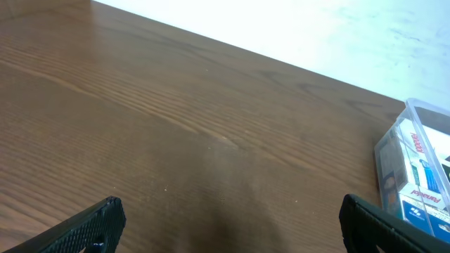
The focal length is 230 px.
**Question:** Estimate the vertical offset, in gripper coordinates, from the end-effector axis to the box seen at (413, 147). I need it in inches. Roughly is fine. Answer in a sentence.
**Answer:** The up/down move of the end effector in its own frame that lines it up with the box seen at (413, 147) is 4 inches down.

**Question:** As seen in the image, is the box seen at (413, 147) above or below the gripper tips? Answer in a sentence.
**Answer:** In the image, the box seen at (413, 147) is above the gripper tips.

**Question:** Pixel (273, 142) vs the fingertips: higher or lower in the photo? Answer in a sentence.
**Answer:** Pixel (273, 142) is higher in the photo.

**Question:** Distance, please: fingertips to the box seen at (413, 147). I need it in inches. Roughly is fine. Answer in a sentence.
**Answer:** The box seen at (413, 147) sits 14 inches from the gripper's fingertips.

